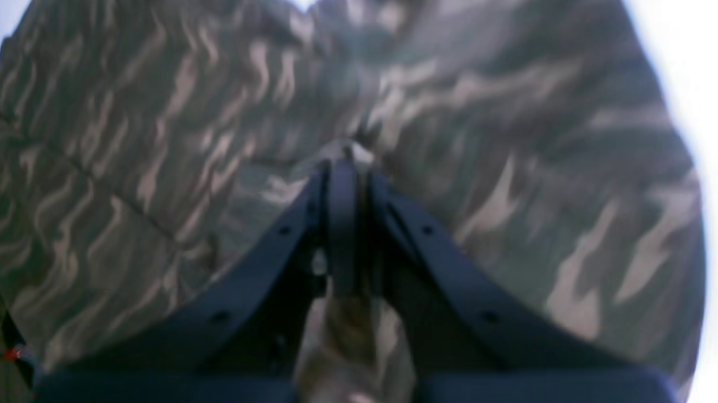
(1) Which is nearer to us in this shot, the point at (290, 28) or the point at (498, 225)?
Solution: The point at (498, 225) sits closer.
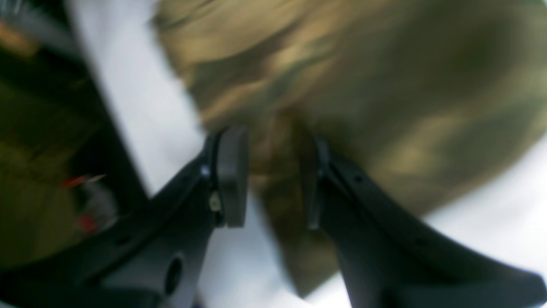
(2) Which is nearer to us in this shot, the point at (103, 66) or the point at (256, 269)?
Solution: The point at (256, 269) sits closer.
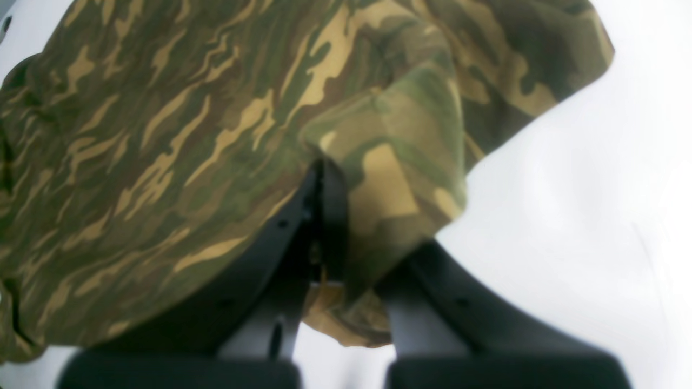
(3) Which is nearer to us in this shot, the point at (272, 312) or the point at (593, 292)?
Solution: The point at (272, 312) sits closer.
